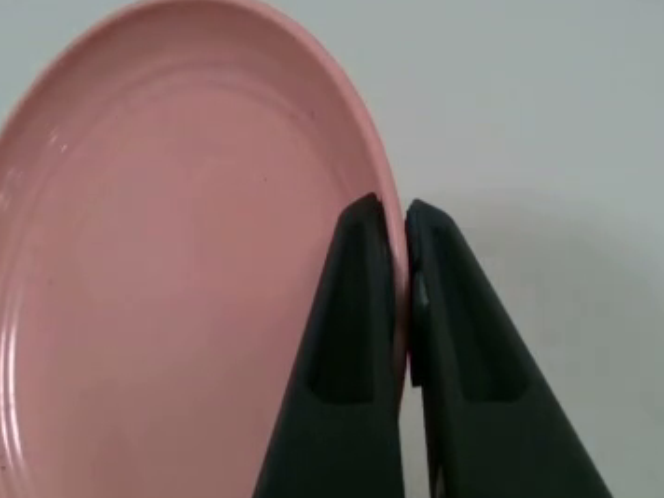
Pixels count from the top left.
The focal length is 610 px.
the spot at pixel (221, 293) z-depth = 16 cm.
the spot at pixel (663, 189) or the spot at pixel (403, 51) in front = The spot at pixel (663, 189).
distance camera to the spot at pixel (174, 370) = 16 cm.
